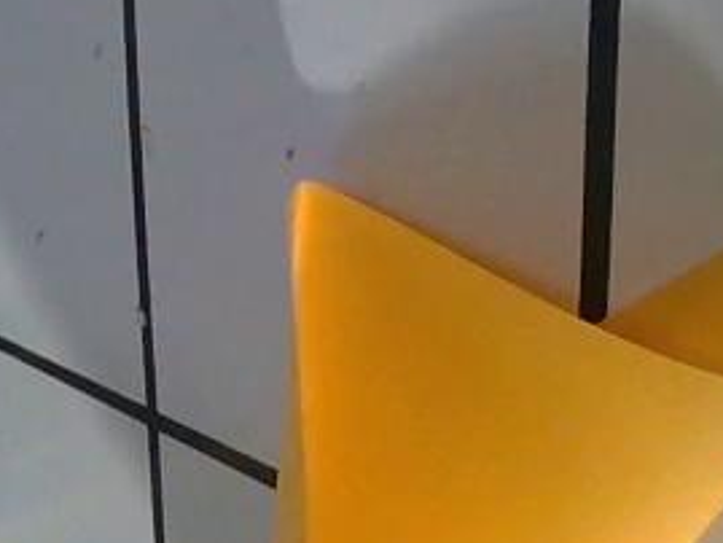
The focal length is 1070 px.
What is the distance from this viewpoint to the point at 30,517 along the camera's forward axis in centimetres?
26.1

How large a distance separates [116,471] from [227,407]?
49mm

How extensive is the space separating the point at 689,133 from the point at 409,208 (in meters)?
0.043

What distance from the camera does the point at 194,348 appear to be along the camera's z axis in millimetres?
194

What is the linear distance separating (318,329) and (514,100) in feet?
0.157

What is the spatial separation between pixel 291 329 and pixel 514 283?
0.046 m

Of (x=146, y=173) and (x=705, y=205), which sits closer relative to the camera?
(x=705, y=205)

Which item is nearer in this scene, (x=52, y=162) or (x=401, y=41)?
(x=401, y=41)

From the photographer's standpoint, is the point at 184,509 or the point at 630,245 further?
the point at 184,509

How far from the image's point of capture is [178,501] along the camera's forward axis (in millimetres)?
209

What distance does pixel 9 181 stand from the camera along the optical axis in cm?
23.8

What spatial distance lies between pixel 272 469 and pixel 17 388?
0.326ft

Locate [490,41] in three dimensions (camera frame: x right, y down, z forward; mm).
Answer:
(16, -29, 134)

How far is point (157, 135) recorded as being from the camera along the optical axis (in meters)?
0.192

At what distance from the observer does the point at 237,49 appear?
17.0cm

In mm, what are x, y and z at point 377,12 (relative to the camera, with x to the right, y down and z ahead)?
(2, -36, 147)

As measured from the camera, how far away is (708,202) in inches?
4.63

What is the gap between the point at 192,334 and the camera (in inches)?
7.65

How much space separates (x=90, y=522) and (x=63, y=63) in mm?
103

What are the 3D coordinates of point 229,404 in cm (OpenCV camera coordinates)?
(-2.4, 2.4, 19.0)

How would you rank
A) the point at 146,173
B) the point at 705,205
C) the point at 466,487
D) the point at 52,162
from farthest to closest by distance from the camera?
the point at 52,162 → the point at 146,173 → the point at 466,487 → the point at 705,205

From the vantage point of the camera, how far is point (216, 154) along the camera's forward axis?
7.08 inches

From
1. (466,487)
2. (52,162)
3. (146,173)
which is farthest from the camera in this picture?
(52,162)
